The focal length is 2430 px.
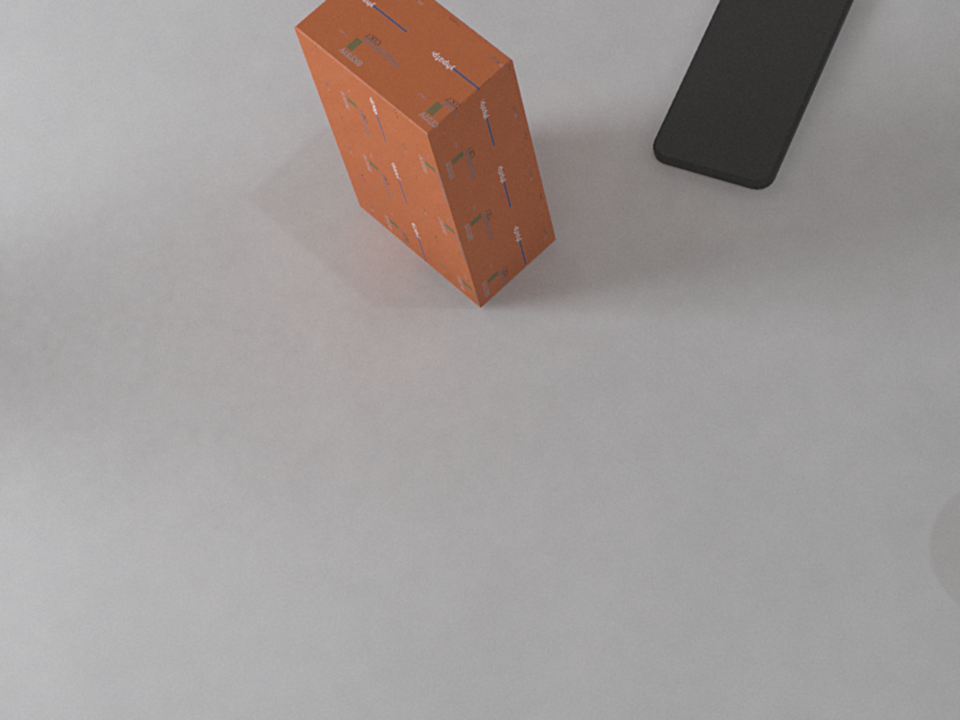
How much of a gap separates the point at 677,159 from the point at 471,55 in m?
0.20

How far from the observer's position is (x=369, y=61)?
4.205ft

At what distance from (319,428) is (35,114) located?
0.30m

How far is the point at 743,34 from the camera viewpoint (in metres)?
1.47

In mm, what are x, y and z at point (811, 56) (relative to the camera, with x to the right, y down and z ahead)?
(198, -182, 1451)

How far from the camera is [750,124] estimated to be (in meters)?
1.44

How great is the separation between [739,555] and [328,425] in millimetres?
250

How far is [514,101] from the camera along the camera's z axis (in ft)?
4.25

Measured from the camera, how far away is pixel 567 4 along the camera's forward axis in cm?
150.8

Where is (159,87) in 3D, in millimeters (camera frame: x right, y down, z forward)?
(-201, -171, 1525)

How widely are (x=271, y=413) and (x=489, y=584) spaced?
0.563ft

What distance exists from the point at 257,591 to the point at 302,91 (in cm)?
33.6

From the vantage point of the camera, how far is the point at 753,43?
146.2cm

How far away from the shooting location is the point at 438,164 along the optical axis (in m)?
1.28

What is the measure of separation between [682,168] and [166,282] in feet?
1.03

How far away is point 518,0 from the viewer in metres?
1.51

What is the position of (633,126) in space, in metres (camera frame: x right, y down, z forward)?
(0.092, -0.140, 1.457)

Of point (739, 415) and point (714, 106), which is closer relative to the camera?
point (739, 415)

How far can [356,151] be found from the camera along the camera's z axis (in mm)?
1379
